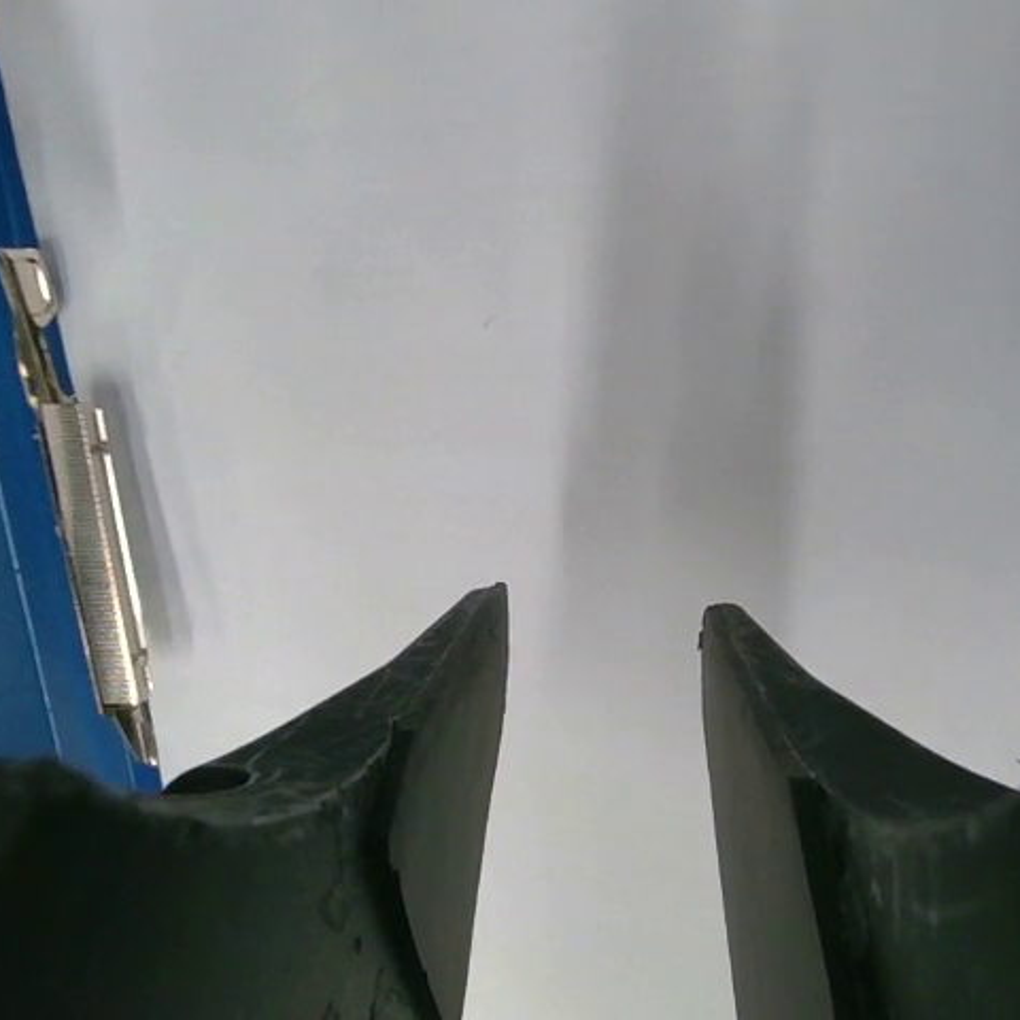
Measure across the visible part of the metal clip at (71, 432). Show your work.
True size ≈ 12.9 cm
Edge pixels: (28, 248), (150, 763)
Size in pixels = sqrt((150 - 28)^2 + (763 - 248)^2) = 529 px
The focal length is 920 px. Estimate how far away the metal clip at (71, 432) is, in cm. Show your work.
Distance from the camera = focal length * true size / size in pixels = 920 * 12.9 / 529 = 22.4 cm
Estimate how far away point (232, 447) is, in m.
0.205
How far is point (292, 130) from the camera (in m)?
0.181
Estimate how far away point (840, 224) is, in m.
0.164
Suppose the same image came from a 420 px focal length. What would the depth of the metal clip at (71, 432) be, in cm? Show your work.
Distance from the camera = focal length * true size / size in pixels = 420 * 12.9 / 529 = 10.2 cm
